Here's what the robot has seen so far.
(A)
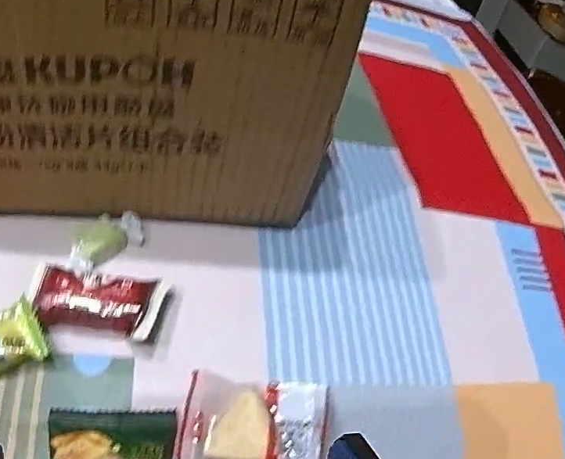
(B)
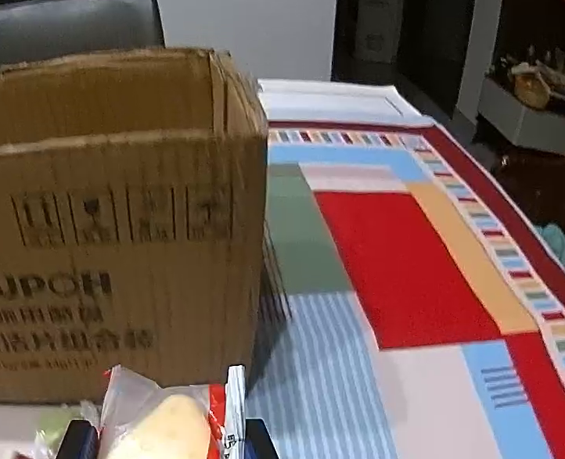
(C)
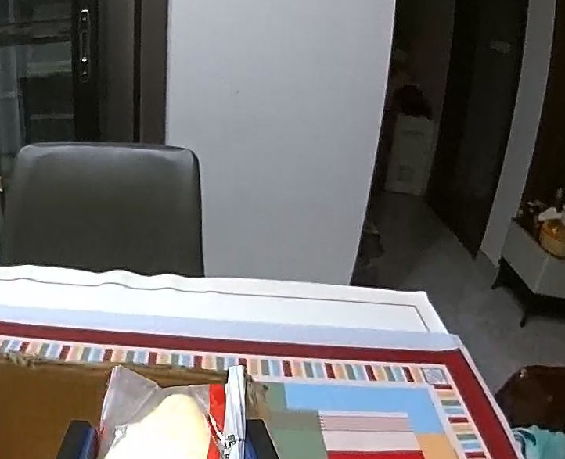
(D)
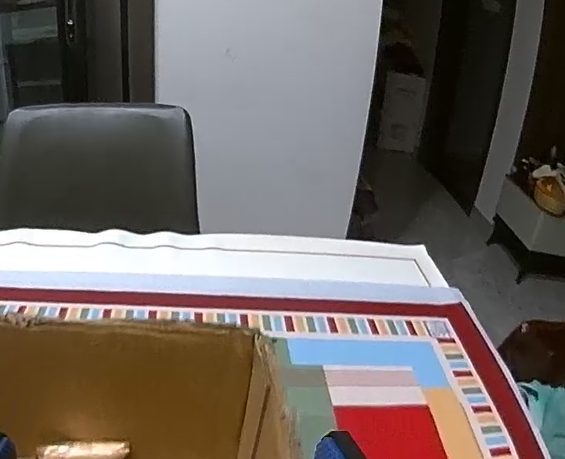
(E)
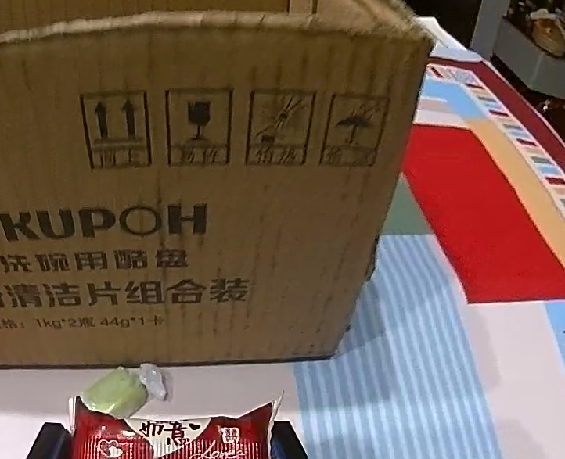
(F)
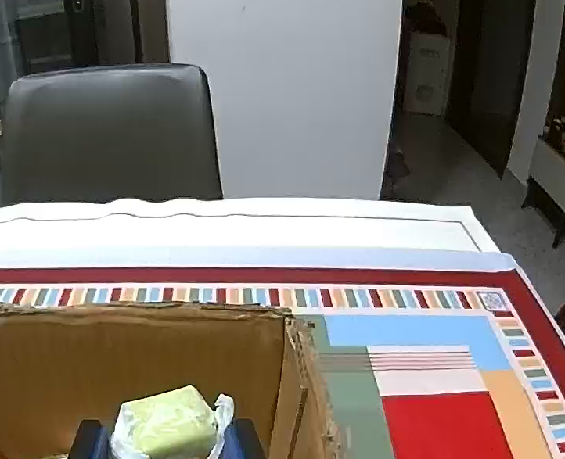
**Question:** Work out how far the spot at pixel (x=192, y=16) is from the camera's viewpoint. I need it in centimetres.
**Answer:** 111 cm

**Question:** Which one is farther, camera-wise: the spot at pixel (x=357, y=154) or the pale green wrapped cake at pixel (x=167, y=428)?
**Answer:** the spot at pixel (x=357, y=154)

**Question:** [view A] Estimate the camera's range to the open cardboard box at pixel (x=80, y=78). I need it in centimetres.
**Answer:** 17 cm

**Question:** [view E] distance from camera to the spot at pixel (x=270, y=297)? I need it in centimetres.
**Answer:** 18 cm

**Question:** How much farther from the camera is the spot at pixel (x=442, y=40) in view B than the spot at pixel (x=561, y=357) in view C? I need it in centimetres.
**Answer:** 86 cm

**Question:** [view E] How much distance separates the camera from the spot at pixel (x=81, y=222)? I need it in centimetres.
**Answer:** 14 cm

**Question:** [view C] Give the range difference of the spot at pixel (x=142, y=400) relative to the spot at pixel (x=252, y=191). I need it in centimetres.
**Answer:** -126 cm

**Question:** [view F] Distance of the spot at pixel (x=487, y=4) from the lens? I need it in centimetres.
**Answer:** 266 cm

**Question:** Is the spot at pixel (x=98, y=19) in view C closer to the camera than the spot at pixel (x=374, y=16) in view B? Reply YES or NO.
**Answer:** YES

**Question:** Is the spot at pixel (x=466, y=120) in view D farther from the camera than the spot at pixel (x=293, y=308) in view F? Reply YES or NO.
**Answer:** YES

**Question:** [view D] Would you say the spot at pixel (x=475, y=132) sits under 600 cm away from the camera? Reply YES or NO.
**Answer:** YES

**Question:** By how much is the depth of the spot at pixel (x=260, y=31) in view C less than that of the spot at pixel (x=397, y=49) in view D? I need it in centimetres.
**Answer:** 216 cm

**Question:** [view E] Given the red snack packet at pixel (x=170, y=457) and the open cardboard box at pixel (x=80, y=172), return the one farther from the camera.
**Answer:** the open cardboard box

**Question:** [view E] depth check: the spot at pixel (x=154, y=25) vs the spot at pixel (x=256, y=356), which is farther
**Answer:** the spot at pixel (x=256, y=356)

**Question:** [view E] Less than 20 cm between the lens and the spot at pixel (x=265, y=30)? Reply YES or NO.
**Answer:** YES

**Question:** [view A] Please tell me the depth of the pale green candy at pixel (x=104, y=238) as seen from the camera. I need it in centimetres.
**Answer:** 22 cm

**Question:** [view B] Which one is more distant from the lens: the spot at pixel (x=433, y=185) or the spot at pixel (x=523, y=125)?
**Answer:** the spot at pixel (x=523, y=125)

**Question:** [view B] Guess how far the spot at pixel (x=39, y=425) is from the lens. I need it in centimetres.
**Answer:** 22 cm

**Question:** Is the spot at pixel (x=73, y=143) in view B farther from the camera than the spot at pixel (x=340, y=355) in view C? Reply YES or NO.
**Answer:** NO

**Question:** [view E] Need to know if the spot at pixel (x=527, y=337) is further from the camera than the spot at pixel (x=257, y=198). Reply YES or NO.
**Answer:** YES

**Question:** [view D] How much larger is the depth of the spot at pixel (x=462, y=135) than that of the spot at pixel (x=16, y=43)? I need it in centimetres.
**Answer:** 173 cm

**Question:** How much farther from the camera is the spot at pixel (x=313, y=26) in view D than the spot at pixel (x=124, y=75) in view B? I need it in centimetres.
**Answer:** 93 cm

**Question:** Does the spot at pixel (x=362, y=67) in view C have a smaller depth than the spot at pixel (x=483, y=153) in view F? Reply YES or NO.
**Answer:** YES

